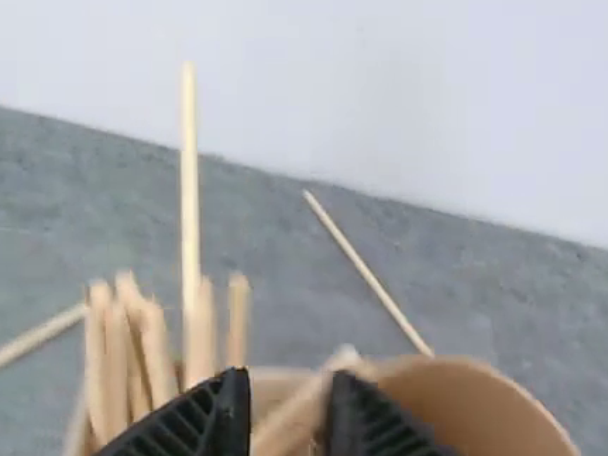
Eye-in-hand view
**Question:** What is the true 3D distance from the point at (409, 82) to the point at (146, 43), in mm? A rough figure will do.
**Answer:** approx. 187 mm

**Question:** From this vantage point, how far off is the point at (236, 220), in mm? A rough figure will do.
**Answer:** approx. 449 mm

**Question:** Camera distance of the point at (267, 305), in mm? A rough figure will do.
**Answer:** approx. 411 mm

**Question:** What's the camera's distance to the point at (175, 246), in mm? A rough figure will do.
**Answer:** approx. 423 mm

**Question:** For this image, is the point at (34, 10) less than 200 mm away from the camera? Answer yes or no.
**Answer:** no

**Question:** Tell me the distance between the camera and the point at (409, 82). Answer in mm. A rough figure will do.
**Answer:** approx. 461 mm

